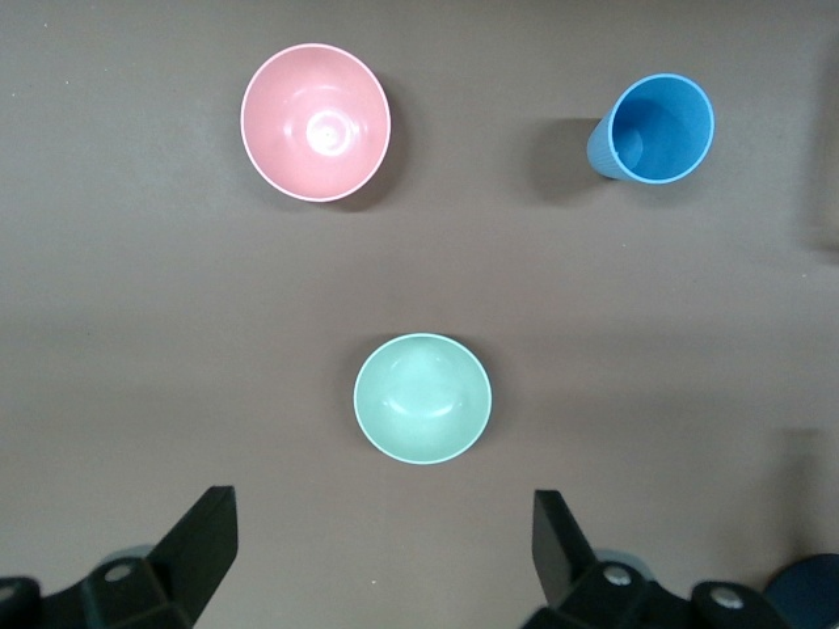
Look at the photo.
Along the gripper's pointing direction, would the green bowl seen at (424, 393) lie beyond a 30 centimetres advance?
Yes
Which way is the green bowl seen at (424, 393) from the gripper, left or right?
right
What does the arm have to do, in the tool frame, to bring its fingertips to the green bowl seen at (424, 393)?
Right 1.6 centimetres / down 6.8 centimetres / forward 37.9 centimetres
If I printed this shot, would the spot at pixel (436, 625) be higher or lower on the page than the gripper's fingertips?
Lower
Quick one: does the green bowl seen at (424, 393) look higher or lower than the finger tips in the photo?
Higher
